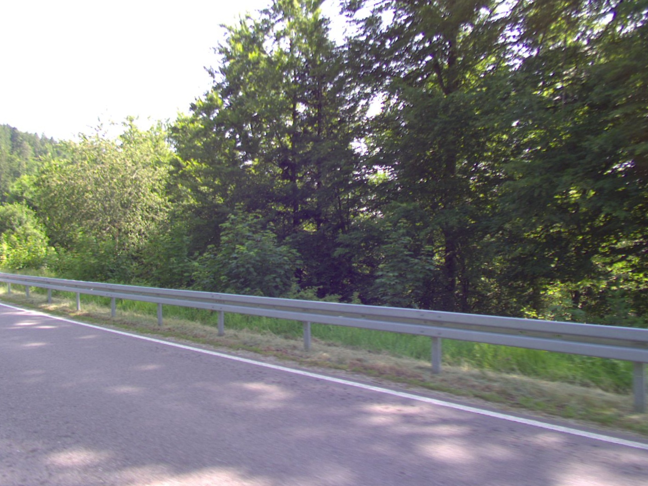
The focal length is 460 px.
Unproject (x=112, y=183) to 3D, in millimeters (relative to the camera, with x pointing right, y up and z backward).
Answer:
(-18299, 5059, -38124)

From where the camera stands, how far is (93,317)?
10.6 m

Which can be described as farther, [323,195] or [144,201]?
[144,201]

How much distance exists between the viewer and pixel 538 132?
44.4 feet

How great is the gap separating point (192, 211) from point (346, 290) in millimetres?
10752

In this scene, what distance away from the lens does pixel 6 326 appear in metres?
9.22

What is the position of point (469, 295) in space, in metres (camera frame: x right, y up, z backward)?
(5.76, -2.05, -19.17)

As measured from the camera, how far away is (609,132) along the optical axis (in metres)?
13.7

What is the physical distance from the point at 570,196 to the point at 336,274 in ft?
34.6

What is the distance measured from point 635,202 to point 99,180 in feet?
119

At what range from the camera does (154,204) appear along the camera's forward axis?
39.7 meters

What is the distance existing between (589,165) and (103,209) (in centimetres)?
3523

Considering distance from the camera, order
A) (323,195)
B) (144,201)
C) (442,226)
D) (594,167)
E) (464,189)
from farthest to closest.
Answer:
(144,201) > (323,195) > (464,189) > (442,226) > (594,167)

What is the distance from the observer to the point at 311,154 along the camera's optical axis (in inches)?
892

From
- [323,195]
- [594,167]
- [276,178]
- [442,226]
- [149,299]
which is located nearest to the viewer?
[149,299]

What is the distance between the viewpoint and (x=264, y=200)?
93.2ft

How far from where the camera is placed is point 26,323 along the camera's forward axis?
956 cm

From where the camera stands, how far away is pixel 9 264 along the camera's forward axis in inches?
1052

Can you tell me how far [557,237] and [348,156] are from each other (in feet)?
27.5

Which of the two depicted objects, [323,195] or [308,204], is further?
[308,204]

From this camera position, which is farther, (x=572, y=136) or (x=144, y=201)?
(x=144, y=201)

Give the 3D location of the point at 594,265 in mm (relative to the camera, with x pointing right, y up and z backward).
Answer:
(6914, -574, -12690)

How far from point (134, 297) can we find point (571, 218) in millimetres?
10559
